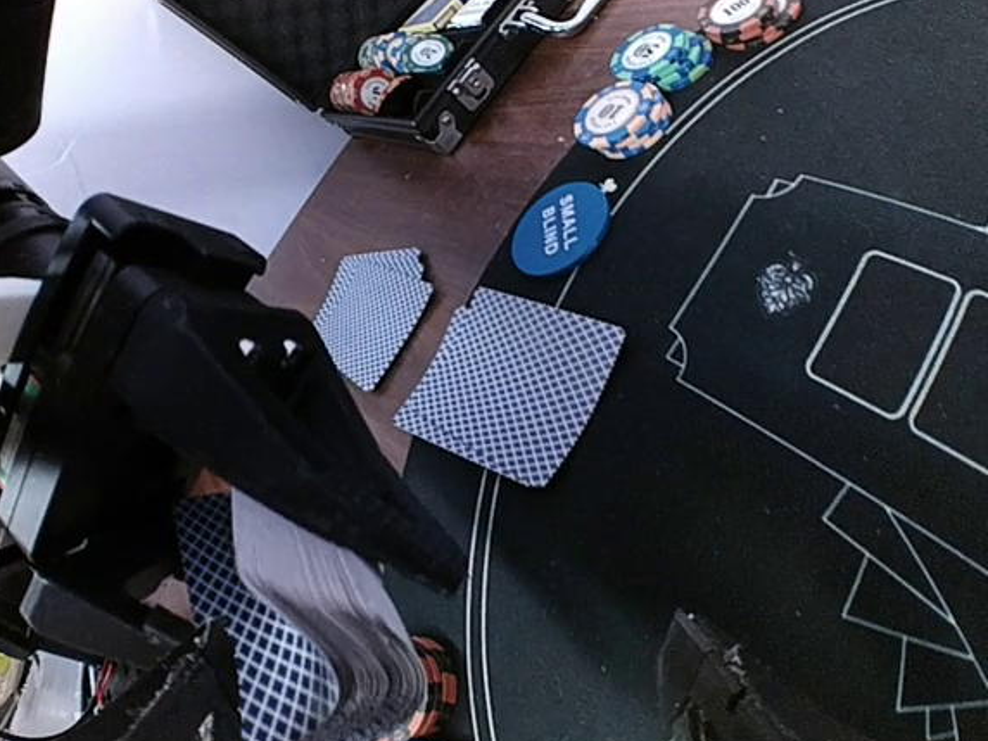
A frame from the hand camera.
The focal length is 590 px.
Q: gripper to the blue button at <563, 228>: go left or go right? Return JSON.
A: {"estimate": "right"}
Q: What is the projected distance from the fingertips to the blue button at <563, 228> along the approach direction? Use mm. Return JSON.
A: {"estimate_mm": 178}
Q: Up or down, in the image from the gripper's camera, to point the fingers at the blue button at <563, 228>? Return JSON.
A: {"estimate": "up"}
